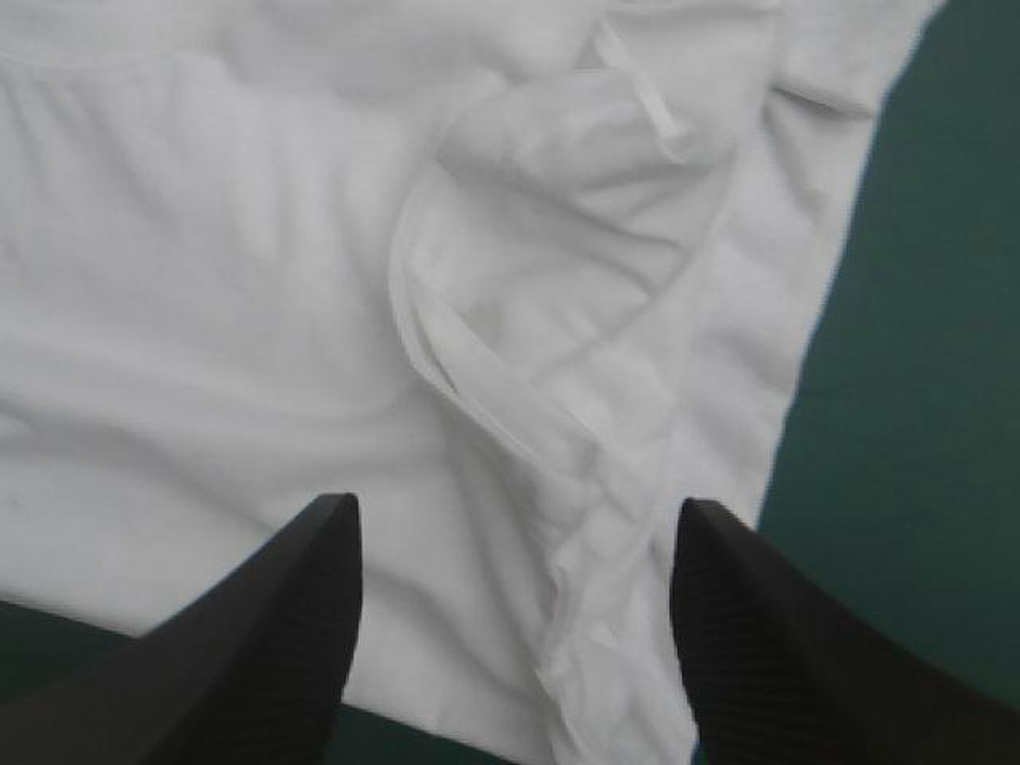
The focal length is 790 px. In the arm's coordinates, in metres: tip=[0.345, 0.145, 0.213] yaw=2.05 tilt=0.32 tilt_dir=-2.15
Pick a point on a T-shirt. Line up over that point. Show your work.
T-shirt: pixel (480, 266)
Where the gripper would land: (565, 439)
Offset right in the image: about -0.030 m
Offset up in the image: about 0.046 m
Image right, in the arm's axes = (cos(yaw), sin(yaw)) = (cos(2.05), sin(2.05)) = (-0.461, 0.887)
Image up, in the arm's axes = (-sin(yaw), cos(yaw)) = (-0.887, -0.461)
Move = offset right * image right + offset up * image up = -0.030 * (-0.461, 0.887) + 0.046 * (-0.887, -0.461) = (-0.027, -0.048) m
Goal = tip + move = (0.345, 0.145) + (-0.027, -0.048) = (0.318, 0.097) m
Distance to move = sqrt((-0.027)^2 + (-0.048)^2) = 0.055 m
Already lined up (within 0.02 m)? 0.055 >= 0.02, so no
